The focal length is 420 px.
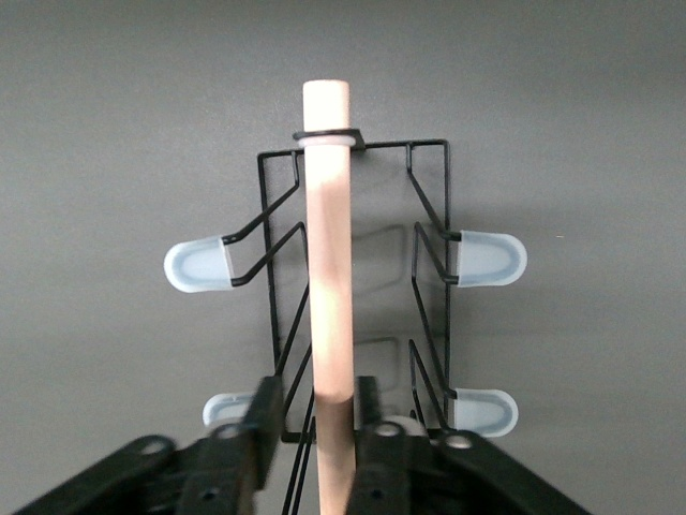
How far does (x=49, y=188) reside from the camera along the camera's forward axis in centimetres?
30.6

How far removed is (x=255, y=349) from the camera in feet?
1.062

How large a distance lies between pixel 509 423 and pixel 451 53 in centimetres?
23.2

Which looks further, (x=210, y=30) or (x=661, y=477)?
(x=661, y=477)

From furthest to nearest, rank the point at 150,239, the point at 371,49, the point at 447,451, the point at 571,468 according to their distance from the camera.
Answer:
1. the point at 571,468
2. the point at 150,239
3. the point at 371,49
4. the point at 447,451

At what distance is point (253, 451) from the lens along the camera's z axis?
123mm

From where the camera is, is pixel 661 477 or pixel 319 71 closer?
pixel 319 71

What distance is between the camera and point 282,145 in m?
0.292

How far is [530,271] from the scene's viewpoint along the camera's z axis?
11.85 inches

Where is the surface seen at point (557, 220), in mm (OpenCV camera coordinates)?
(150, -30, 293)

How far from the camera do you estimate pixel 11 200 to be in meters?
0.309

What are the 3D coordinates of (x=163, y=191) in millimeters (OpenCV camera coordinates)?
(-134, -52, 303)

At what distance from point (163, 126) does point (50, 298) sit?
16.4 centimetres

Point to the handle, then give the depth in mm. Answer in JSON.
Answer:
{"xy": [326, 268], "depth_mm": 134}

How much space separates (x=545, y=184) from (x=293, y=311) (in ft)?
0.667

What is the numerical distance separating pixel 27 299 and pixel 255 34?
268mm

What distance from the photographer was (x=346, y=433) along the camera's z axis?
15.3 cm

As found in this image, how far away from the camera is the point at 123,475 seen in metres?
0.099
